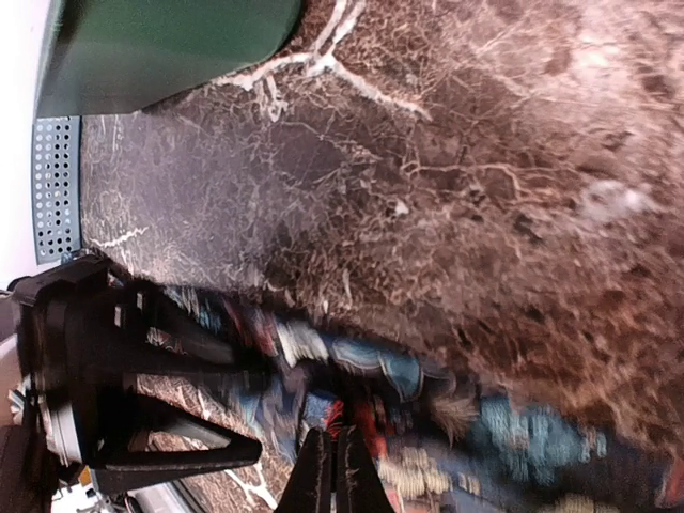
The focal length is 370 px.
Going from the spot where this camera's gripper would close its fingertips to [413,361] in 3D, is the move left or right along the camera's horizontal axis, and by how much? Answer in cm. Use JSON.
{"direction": "right", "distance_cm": 2.3}

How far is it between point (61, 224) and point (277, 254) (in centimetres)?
52.3

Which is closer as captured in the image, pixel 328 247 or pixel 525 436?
pixel 525 436

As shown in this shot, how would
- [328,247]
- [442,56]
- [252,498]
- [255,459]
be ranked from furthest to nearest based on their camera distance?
[252,498] > [255,459] > [328,247] > [442,56]

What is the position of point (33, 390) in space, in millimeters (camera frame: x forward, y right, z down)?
(103, -116, 52)

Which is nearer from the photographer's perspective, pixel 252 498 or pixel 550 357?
pixel 550 357

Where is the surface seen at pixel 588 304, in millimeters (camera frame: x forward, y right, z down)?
(68, 57, 10)

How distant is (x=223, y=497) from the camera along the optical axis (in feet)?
0.744

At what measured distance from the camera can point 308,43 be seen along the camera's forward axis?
0.380ft

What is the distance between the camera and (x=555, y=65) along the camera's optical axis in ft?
0.213

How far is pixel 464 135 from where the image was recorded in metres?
0.084

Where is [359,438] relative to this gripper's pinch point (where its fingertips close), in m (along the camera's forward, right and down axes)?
(-0.010, 0.007, -0.007)

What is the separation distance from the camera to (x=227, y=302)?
0.172 meters

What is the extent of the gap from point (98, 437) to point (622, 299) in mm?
191

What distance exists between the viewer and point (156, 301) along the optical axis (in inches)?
6.14

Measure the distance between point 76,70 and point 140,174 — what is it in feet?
0.516

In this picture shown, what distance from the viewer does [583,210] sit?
0.067 meters

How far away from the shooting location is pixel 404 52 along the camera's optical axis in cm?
9.2

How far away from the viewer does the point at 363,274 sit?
0.367 ft

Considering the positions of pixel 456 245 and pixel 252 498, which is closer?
pixel 456 245

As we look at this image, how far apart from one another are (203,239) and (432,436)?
0.465 feet

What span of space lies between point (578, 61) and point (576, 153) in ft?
0.071

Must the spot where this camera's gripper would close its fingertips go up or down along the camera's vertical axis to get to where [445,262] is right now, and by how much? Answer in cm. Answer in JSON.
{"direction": "up", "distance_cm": 5.1}

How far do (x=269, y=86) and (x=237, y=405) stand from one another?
0.510 ft

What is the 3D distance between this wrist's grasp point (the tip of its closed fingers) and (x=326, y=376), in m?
0.037

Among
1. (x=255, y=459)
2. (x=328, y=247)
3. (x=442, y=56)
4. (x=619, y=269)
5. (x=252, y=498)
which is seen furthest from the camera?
(x=252, y=498)

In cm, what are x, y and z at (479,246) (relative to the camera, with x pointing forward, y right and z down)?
(8.6, 3.6, -0.3)
